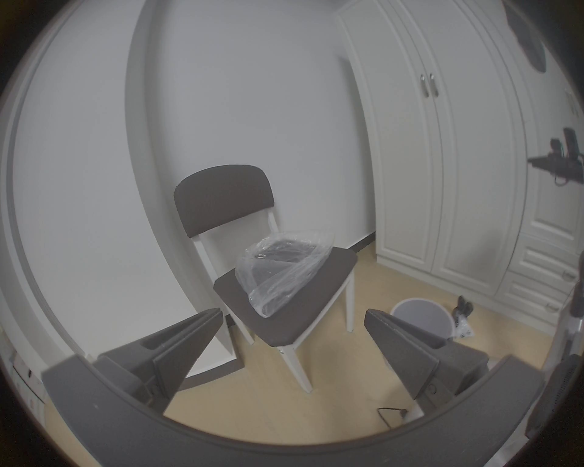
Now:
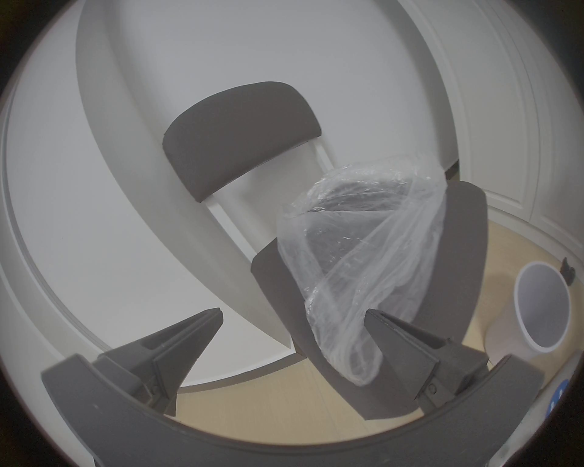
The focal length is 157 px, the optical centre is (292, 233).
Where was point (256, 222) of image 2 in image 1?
[217, 256]
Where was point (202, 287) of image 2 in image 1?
[182, 293]
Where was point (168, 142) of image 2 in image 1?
[177, 193]
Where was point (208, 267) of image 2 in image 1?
[185, 282]
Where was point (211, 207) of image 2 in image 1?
[195, 242]
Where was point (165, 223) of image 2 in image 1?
[165, 246]
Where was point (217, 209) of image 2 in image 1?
[199, 245]
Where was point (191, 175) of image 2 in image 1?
[189, 220]
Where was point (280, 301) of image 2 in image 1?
[235, 303]
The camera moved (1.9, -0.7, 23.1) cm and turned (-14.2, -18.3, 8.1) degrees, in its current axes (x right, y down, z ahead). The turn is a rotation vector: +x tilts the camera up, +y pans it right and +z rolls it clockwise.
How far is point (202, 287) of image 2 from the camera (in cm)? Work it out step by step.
In image 1: (182, 293)
Lens distortion: too large to triangulate
Estimated depth ≈ 28.4 cm
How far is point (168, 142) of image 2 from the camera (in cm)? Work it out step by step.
In image 1: (177, 193)
Lens distortion: too large to triangulate
Estimated depth ≈ 24.0 cm
